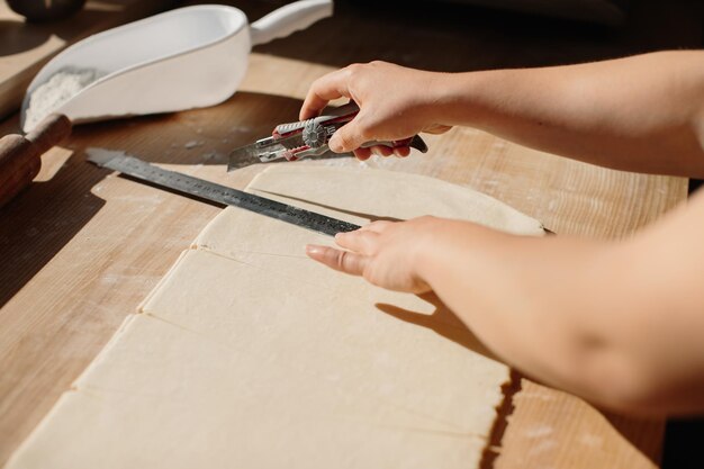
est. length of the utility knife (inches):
6
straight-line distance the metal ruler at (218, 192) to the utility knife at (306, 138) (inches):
4
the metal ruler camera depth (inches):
35
